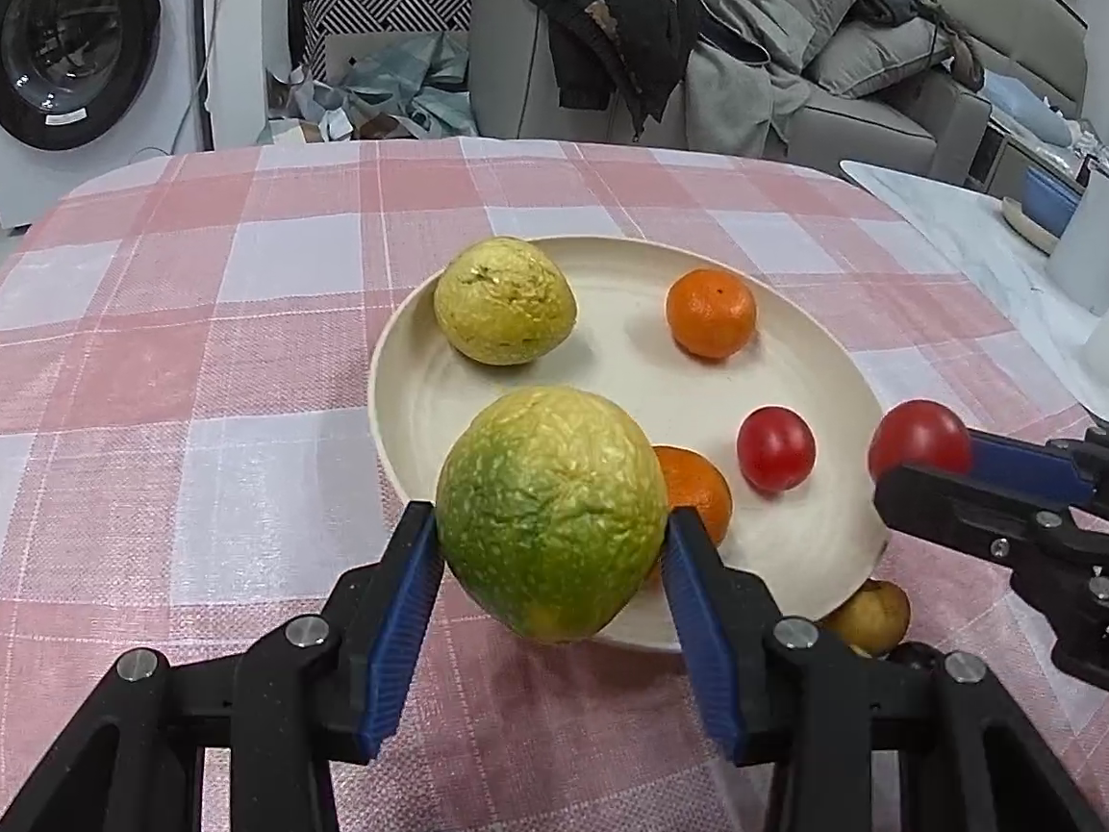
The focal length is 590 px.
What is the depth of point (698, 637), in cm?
8.8
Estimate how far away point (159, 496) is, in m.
0.167
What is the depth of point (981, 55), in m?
1.755
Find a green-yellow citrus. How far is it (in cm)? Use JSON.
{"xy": [551, 513], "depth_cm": 9.6}
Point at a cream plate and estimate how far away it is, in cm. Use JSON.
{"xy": [626, 340], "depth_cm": 25.8}
